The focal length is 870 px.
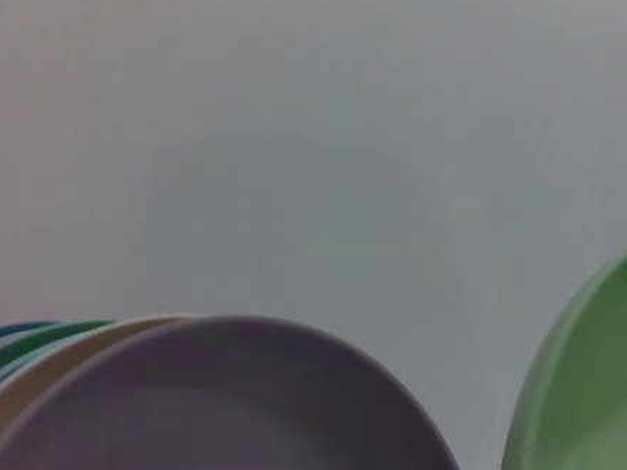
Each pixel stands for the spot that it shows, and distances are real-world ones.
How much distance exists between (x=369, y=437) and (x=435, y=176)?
9.81 inches

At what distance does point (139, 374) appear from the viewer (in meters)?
0.28

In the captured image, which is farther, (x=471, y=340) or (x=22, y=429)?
(x=471, y=340)

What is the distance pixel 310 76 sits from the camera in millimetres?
512

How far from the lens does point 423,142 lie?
535mm

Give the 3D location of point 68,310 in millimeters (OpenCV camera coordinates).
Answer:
(-125, 38, 447)

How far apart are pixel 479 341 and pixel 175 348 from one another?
0.29 meters

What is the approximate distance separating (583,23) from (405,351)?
0.833ft

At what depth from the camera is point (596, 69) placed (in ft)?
1.92

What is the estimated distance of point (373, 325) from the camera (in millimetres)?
510

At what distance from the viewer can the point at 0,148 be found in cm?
44.6

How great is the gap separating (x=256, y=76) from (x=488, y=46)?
158 millimetres

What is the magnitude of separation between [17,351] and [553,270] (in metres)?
0.35

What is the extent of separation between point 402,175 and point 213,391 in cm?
26.5

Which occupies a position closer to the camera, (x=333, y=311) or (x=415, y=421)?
(x=415, y=421)

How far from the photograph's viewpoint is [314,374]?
0.31m

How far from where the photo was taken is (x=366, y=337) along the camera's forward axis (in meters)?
0.51

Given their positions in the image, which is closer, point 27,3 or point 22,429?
point 22,429

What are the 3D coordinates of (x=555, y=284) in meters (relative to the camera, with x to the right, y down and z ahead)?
(0.155, 0.032, 0.560)

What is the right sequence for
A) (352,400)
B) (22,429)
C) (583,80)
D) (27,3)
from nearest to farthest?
(22,429) < (352,400) < (27,3) < (583,80)

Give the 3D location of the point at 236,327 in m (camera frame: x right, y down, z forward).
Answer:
(-0.025, 0.030, 0.286)

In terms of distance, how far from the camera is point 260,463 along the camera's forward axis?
0.31 metres

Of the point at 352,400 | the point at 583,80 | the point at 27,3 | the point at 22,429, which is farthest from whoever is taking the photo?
the point at 583,80
